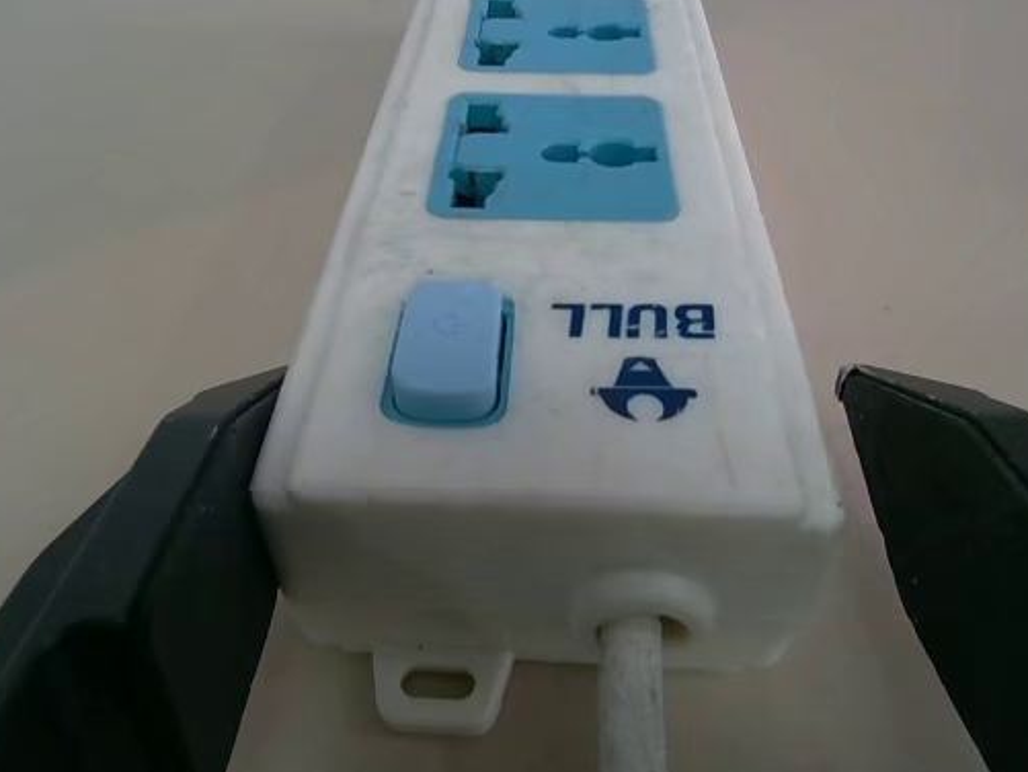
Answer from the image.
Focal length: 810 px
Query: Before I do anything, I need to know how wide the power strip is. Answer in centimeters. Round it. Answer in JSON.
Result: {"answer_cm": 6}
Query: Find the distance between the power strip and the camera. Answer in centimeters. Round it. Answer in JSON.
Result: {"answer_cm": 9}
